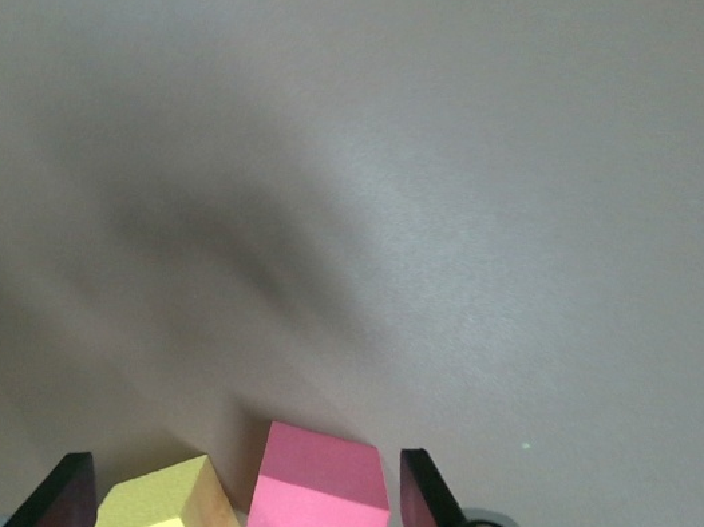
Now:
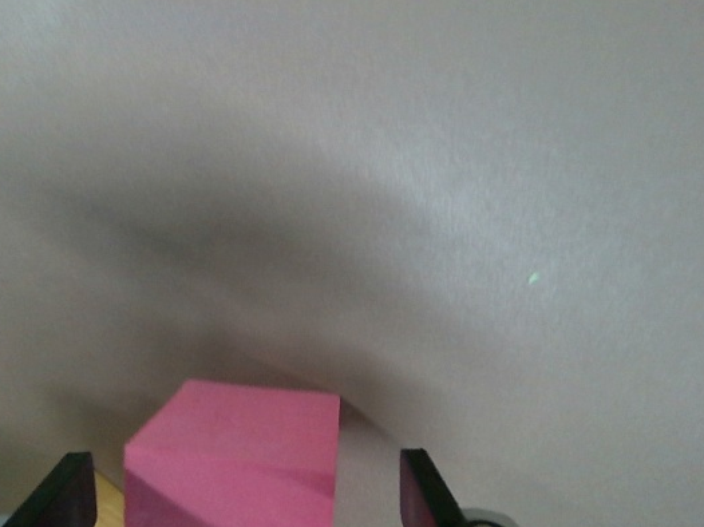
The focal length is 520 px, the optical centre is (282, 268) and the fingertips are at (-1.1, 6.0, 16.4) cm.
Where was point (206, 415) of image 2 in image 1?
[297, 456]
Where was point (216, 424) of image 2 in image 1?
[305, 465]
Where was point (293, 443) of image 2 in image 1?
[358, 484]
